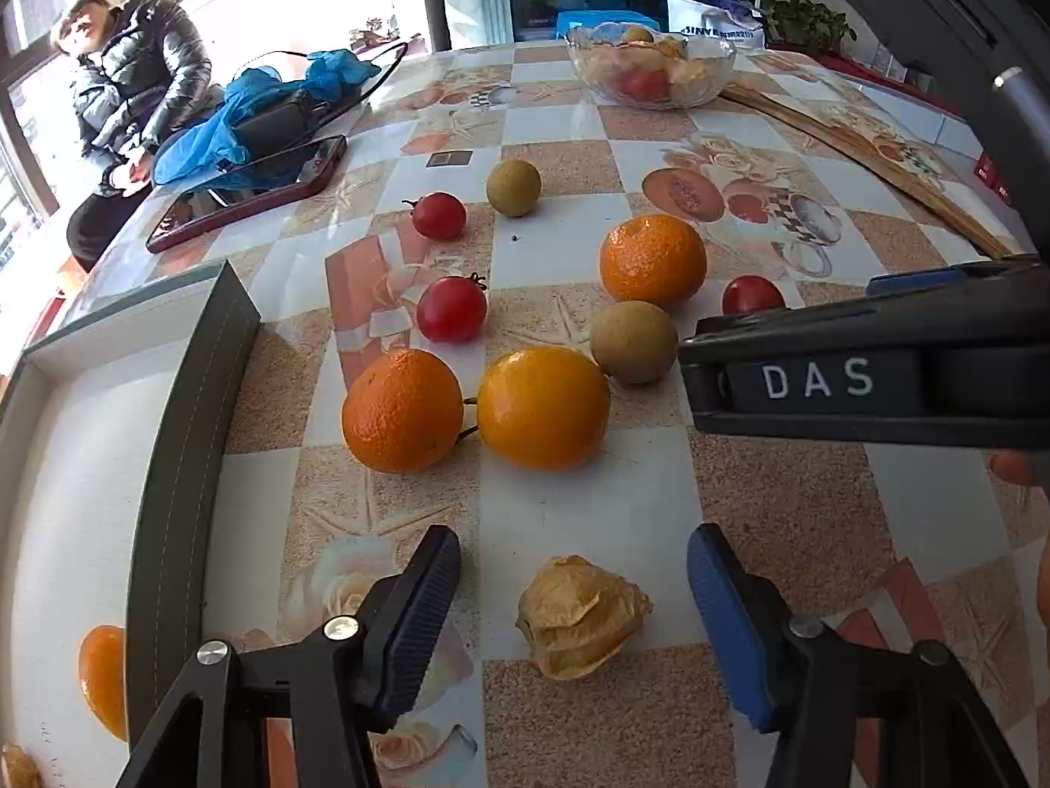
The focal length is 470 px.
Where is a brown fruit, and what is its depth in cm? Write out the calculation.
Location: (634, 342)
Edges: (633, 300), (633, 387)
Size in pixels = 387 - 300 = 87 px
Actual size ≈ 2.7 cm
Distance from the camera = focal length · actual size / size in pixels = 470 · 2.7 / 87 = 14.6 cm
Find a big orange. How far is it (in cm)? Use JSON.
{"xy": [653, 258], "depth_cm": 14.5}
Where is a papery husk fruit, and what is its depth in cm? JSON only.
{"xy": [580, 619], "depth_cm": 9.0}
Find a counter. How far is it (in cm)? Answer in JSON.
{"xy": [775, 508], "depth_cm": 12.9}
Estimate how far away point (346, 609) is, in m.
0.113
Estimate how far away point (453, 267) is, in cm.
18.4
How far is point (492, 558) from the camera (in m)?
0.123
